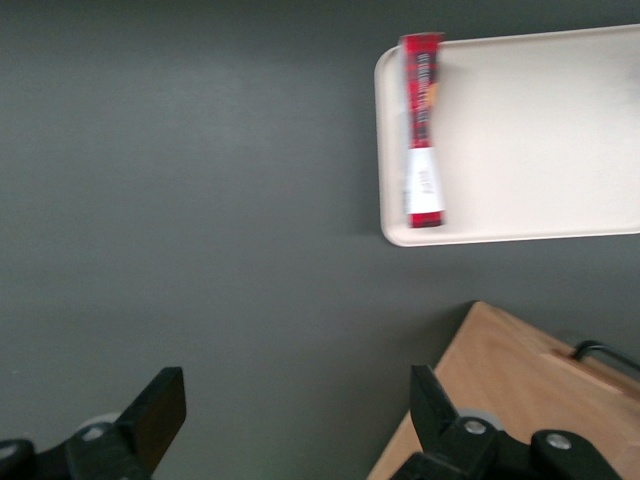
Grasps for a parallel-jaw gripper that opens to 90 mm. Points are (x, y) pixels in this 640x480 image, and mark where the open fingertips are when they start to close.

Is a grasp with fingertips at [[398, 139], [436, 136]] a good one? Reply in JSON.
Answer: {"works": true}

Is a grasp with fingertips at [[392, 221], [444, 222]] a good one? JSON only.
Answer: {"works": false, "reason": "off_balance"}

